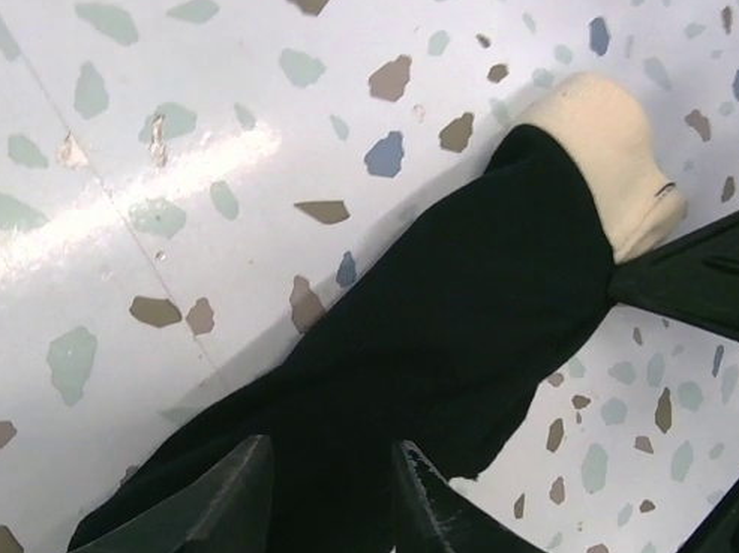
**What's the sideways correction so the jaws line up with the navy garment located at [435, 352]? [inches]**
1.3 inches to the right.

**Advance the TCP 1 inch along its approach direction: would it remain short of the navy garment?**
Yes.

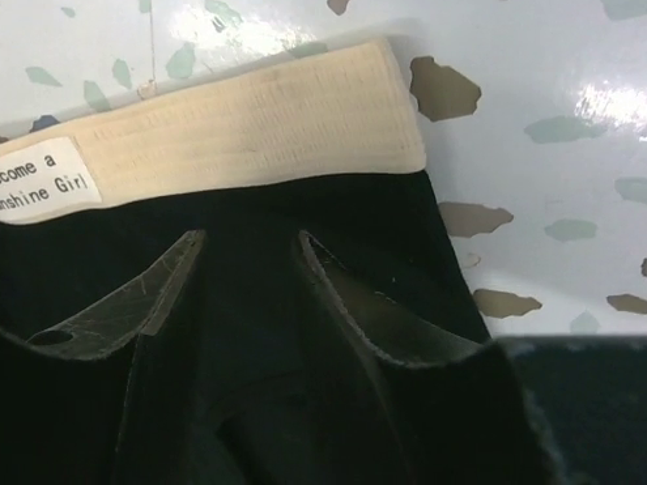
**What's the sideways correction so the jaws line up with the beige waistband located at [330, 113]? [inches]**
0.9 inches to the right.

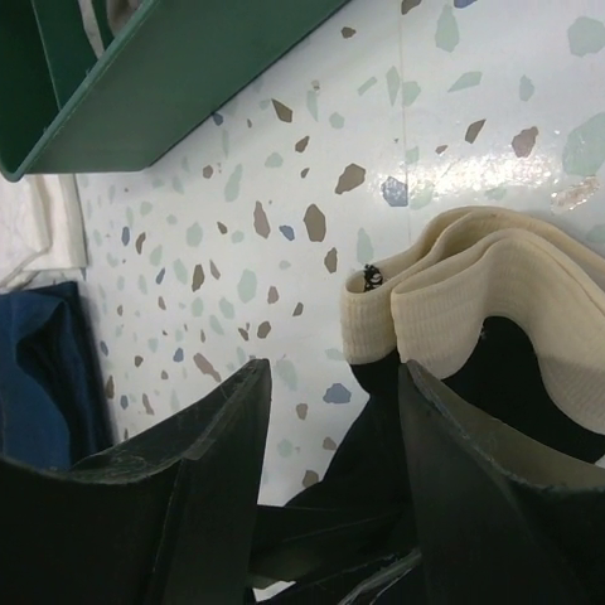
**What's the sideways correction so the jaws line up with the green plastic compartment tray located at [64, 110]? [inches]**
4.9 inches to the left.

